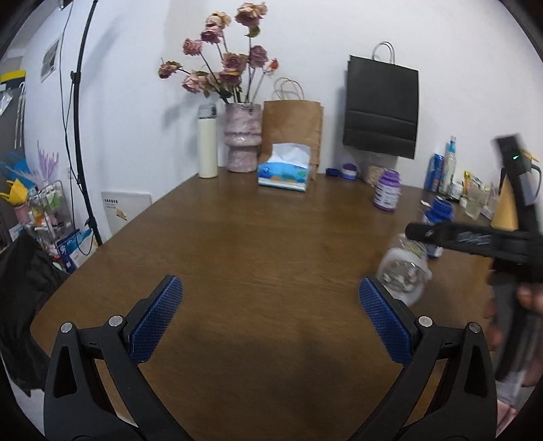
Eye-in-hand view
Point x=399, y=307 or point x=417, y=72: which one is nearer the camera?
Point x=399, y=307.
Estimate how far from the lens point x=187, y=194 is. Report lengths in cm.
49.4 cm.
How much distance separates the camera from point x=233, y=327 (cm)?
18.5 cm.
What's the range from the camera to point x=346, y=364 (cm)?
14.6 cm.
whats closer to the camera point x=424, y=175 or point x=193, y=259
Point x=193, y=259.
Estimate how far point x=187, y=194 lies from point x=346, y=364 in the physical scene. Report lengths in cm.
48.2 cm.
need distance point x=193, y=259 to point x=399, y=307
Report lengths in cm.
26.3 cm.
